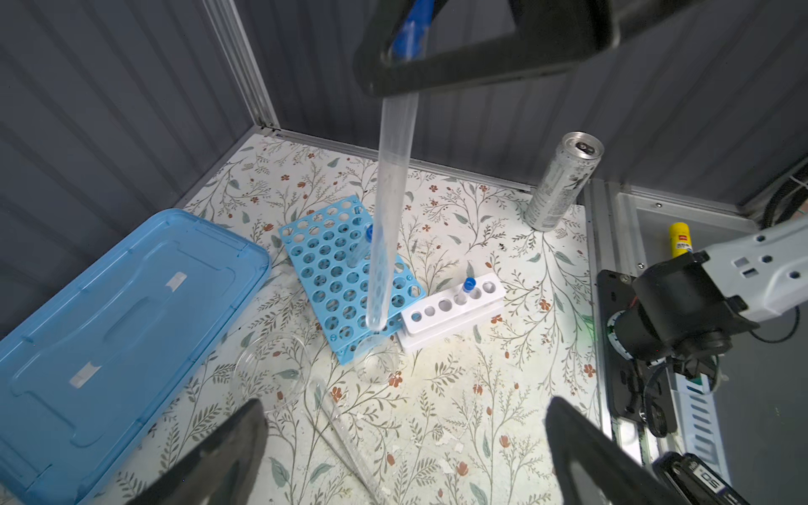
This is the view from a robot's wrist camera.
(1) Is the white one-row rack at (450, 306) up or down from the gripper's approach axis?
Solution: down
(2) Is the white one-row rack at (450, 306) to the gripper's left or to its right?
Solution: right
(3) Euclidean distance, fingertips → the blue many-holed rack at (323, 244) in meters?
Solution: 0.335 meters
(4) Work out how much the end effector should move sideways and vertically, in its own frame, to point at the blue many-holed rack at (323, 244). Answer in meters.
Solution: left: 0.111 meters, down: 0.084 meters
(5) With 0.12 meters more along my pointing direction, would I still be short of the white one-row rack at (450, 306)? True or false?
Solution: true
